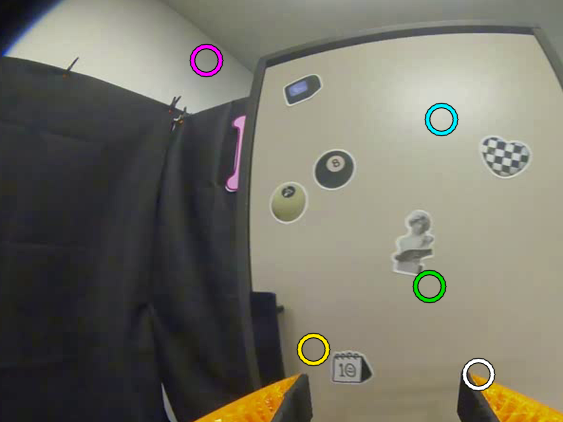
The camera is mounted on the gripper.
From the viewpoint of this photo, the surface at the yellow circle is 29 centimeters away.
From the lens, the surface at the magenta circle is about 248 centimeters away.
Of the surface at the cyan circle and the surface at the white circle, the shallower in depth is the surface at the white circle.
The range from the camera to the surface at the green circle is 24 centimeters.
